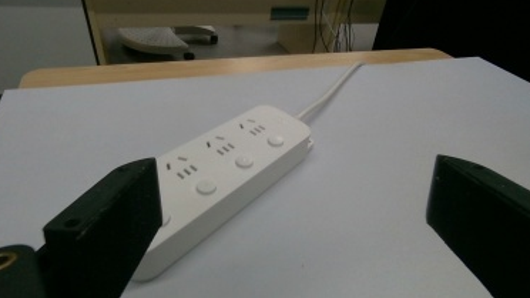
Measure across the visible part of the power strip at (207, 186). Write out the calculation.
True size: about 7.4 cm
Edges: (177, 148), (231, 217)
Size in the image = sqrt((231 - 177)^2 + (217 - 148)^2) = 88 px
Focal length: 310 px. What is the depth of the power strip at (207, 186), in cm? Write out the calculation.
Depth = focal length * true size / size in the image = 310 * 7.4 / 88 = 26.1 cm
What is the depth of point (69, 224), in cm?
6.4
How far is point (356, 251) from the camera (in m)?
0.239
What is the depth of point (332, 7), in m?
1.537
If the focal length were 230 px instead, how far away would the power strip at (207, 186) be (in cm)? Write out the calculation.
Depth = focal length * true size / size in the image = 230 * 7.4 / 88 = 19.3 cm
